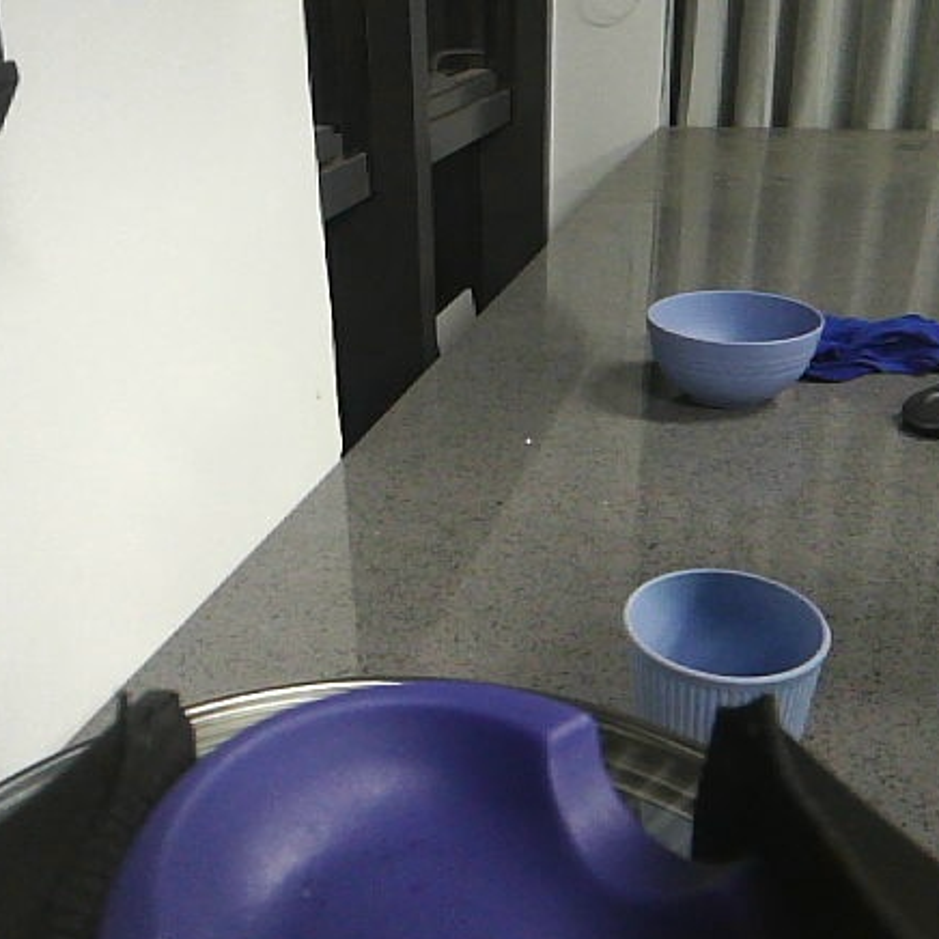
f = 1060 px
(1) does moving the pale blue ribbed cup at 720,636 to the blue bowl at 729,345 mean bringing it closer to the camera or farther from the camera?
Solution: farther
(2) From this view, does the blue bowl at 729,345 appear wider than 0.29 m?
Solution: Nope.
(3) Going by the picture alone, is the blue bowl at 729,345 up or down from the pale blue ribbed cup? One word.
Solution: up
